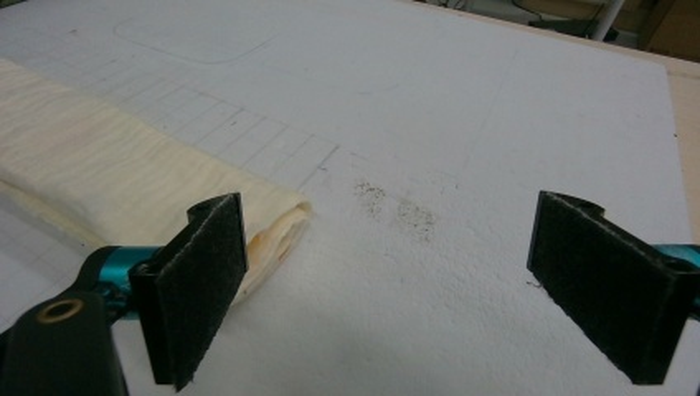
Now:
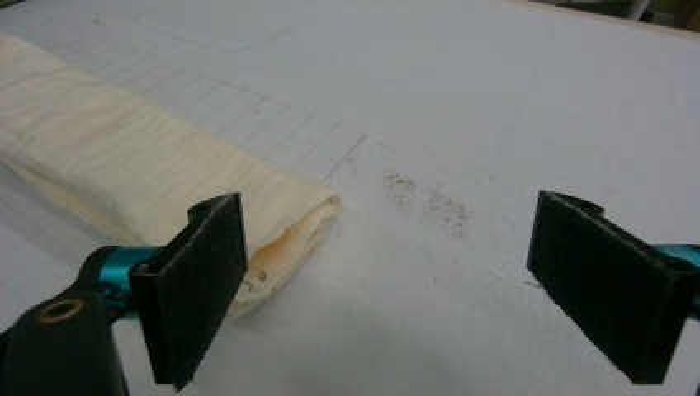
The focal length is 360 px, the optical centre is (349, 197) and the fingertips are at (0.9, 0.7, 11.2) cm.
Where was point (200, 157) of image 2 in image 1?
[173, 167]
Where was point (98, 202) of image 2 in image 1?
[70, 210]
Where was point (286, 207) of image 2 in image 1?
[256, 213]
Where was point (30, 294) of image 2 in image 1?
[1, 303]
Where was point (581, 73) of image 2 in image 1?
[545, 88]
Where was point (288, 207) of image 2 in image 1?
[258, 213]
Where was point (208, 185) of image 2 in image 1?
[181, 194]
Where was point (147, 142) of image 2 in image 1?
[124, 152]
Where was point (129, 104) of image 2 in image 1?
[104, 114]
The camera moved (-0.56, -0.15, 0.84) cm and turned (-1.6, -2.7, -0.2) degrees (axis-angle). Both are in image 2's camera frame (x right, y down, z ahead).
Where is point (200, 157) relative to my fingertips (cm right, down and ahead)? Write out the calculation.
Match in image 1: (173, 167)
Lens distortion: small
Corrected for the turn = (173, 167) rotated by (1.6, 2.7, 0.2) degrees = (193, 157)
Disparity in x = 193 - 200 = -7 px, too small to triangulate
Depth by eye ≈ 18.0 cm
Right of the camera = (x - centre x) · depth / focal length = (200 - 349) · 18.0 / 360 = -7.5 cm
Down from the camera = (y - centre y) · depth / focal length = (157 - 197) · 18.0 / 360 = -2.0 cm
From the fingertips = (right, down, depth) - fingertips = (-7.5, -2.0, 18.0) - (0.9, 0.7, 11.2) = (-8.4, -2.7, 6.8) cm
Between the fingers? no
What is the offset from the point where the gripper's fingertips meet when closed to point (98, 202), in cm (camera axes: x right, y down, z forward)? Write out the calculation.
Match in image 1: (70, 210)
Lens distortion: small
Corrected for the turn = (70, 210) rotated by (1.6, 2.7, 0.2) degrees = (96, 199)
Disparity in y = 199 - 202 = -3 px, too small to triangulate
Depth by eye ≈ 16.0 cm
Right of the camera = (x - centre x) · depth / focal length = (98 - 349) · 16.0 / 360 = -11.2 cm
Down from the camera = (y - centre y) · depth / focal length = (202 - 197) · 16.0 / 360 = 0.2 cm
From the fingertips = (right, down, depth) - fingertips = (-11.2, 0.2, 16.0) - (0.9, 0.7, 11.2) = (-12.1, -0.5, 4.8) cm
Between the fingers? no
